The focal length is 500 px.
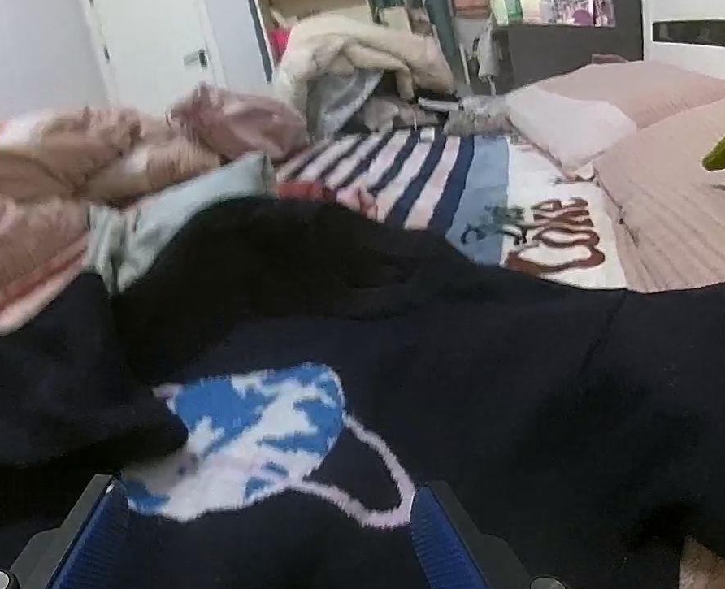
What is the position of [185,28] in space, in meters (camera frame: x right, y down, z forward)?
(-1.097, -1.862, 2.929)

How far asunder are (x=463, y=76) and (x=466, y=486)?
2.73 m

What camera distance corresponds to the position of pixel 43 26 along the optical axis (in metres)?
2.58

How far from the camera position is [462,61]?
8.721ft

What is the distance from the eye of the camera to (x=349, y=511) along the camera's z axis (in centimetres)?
22.0

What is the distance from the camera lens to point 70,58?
9.388 ft

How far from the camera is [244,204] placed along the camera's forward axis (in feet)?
1.32

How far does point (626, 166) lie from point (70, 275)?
2.620 ft

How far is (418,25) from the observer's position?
254.5 cm

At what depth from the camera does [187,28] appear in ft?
9.61

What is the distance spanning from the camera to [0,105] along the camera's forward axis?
7.554 feet

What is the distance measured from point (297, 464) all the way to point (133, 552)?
3.76 inches

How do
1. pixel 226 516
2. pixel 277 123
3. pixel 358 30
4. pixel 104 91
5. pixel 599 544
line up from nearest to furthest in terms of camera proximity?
pixel 599 544
pixel 226 516
pixel 277 123
pixel 358 30
pixel 104 91

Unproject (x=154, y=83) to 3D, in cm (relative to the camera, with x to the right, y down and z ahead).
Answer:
(-141.0, -157.1, 315.6)

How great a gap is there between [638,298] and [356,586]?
223 mm

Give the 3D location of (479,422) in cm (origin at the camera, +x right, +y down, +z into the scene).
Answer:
(6.5, 6.7, 26.0)

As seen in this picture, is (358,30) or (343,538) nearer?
(343,538)

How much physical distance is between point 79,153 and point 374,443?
94.7 cm

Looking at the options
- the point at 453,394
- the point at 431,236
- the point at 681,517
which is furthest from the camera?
the point at 431,236

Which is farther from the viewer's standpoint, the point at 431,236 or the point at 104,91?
the point at 104,91

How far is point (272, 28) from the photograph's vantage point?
2720 millimetres

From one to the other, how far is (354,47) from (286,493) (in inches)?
71.02

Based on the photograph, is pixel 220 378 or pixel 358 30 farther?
pixel 358 30
